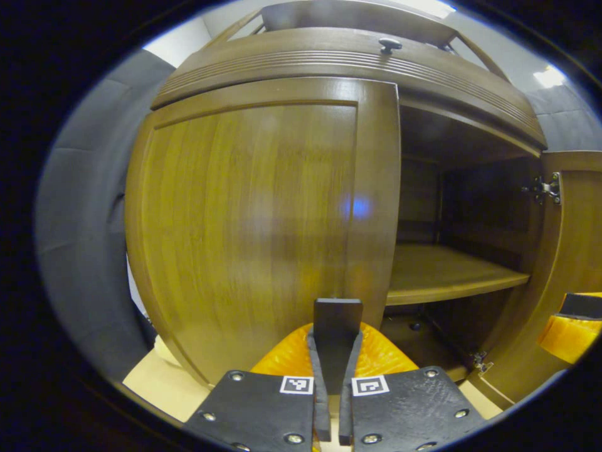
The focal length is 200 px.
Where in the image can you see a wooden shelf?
(439, 273)

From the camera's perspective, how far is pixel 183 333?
0.489 ft

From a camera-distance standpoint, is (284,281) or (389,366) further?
(284,281)

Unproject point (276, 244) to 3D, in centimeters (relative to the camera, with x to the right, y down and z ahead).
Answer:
(-1.5, 1.2, 11.9)

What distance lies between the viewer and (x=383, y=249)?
0.106 meters

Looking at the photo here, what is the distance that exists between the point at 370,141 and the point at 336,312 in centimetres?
11.3

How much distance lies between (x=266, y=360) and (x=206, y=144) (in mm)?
157

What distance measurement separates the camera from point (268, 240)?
0.120 m

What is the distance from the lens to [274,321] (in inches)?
5.00

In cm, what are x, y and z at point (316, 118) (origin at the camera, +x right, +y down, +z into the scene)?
(0.7, -7.4, 10.6)

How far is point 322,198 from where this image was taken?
0.363 ft

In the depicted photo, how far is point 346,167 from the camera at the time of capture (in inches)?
4.17

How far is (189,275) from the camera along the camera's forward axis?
135mm

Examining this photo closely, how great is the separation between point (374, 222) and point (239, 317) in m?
0.123

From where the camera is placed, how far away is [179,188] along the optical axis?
127 millimetres

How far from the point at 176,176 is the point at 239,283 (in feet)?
0.330

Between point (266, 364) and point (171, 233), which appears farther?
point (171, 233)
